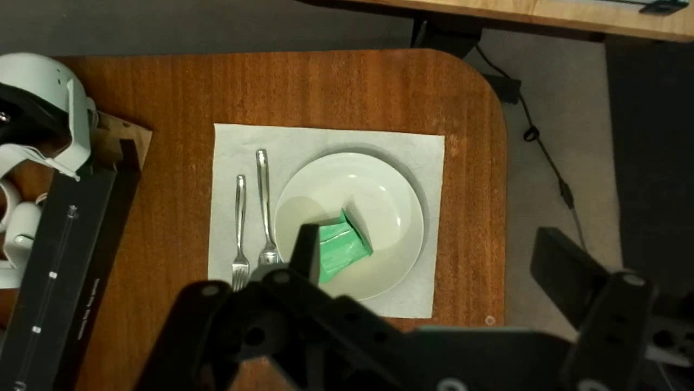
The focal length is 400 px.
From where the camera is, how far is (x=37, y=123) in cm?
53.8

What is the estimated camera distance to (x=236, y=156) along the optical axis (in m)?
0.61

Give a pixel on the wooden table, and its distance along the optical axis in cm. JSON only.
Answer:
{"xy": [326, 87], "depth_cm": 59.7}

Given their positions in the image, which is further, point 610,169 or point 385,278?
point 610,169

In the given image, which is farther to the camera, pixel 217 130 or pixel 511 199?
pixel 511 199

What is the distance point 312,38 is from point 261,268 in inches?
38.62

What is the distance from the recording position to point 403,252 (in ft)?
1.95

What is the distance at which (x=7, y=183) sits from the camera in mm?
622

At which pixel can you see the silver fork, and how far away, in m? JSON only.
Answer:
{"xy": [241, 222], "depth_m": 0.617}

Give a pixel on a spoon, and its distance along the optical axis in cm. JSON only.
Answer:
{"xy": [264, 201], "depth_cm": 60.8}

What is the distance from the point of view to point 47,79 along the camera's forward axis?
53.5 centimetres

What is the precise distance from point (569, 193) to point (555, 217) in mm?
92

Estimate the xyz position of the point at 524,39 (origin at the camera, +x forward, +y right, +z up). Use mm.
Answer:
(1294, 570, 511)

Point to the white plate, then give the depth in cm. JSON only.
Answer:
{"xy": [391, 218], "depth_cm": 59.6}

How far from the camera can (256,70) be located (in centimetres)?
60.0

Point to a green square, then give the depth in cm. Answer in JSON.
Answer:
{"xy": [344, 247], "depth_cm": 57.9}

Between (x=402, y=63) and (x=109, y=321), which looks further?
(x=109, y=321)

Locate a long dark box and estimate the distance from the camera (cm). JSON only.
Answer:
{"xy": [70, 261], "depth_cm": 57.1}

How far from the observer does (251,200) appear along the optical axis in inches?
24.17

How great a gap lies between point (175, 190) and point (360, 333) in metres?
0.60

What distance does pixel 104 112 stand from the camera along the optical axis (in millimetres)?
618

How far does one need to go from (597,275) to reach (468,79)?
0.51 m

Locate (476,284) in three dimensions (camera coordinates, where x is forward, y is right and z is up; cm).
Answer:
(61.0, 19.6, -13.5)
